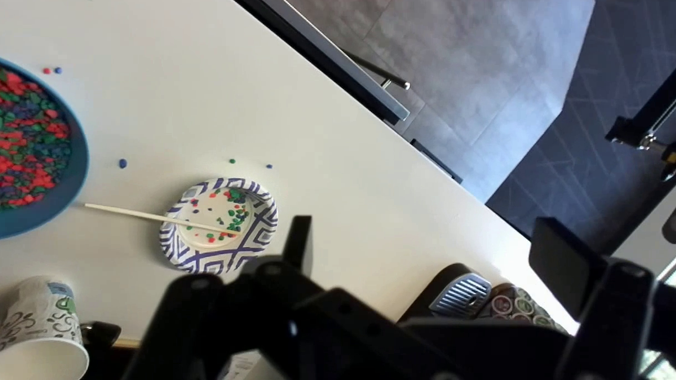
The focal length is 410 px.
Q1. Range to the bowl at column 258, row 230, in cm? Format: JSON
A1. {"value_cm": 56.8}

Q2. Which one is closer to the lens, the point at column 280, row 89 or the desk at column 346, row 175, in this image? Format: JSON
A2. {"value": "point at column 280, row 89"}

Q3. Which sits in front relative to the camera, the point at column 409, row 271 or the stick at column 137, row 214? Format: JSON
A3. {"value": "stick at column 137, row 214"}

Q4. How much distance separates the camera from the point at column 619, row 136, in cm? Format: JSON
A4. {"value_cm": 50.3}

